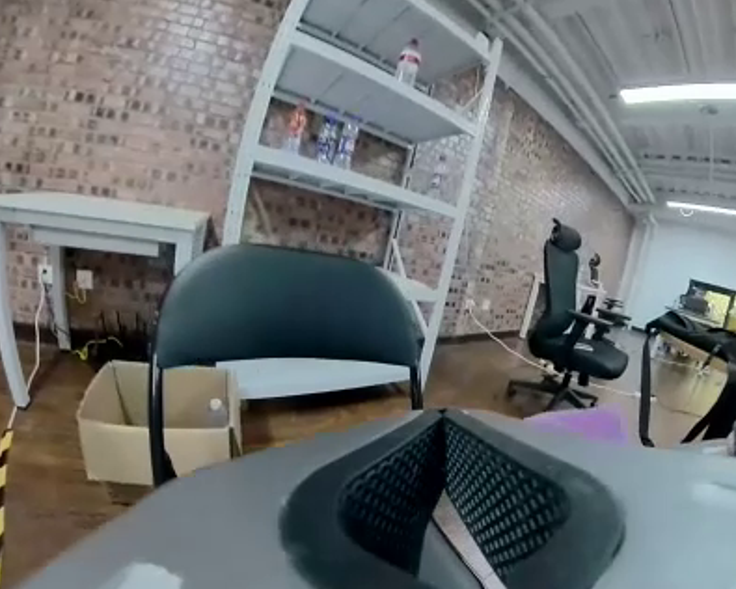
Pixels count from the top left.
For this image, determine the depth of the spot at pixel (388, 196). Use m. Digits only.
1.08
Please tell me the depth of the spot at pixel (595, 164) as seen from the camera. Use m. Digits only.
2.79
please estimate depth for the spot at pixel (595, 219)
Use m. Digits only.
3.16
